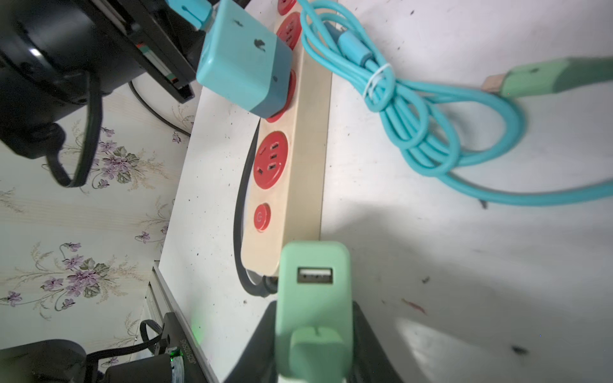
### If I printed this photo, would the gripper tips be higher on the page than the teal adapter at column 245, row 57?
nope

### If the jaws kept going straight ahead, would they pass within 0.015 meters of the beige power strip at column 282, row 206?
nope

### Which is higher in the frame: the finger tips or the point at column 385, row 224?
the point at column 385, row 224

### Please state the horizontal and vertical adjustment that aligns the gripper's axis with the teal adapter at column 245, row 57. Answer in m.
left by 0.035 meters, up by 0.096 meters

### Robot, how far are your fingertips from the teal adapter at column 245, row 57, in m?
0.123 meters

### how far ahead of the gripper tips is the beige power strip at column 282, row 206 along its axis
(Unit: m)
0.041 meters

